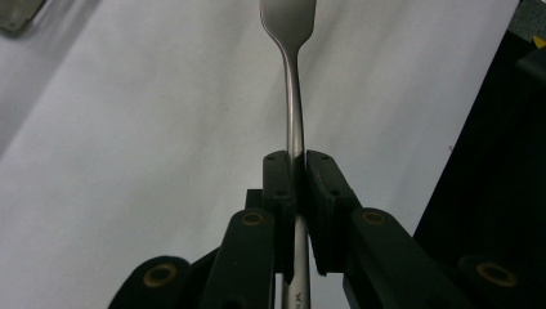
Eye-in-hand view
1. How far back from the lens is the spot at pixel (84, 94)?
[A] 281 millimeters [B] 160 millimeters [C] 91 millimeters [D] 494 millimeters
B
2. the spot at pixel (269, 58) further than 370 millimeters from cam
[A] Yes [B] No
B
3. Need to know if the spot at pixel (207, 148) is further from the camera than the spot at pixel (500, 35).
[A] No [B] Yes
A
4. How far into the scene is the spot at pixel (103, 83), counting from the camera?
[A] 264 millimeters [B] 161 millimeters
B
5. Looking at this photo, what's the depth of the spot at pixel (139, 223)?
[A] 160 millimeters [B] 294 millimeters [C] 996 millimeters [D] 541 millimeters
A
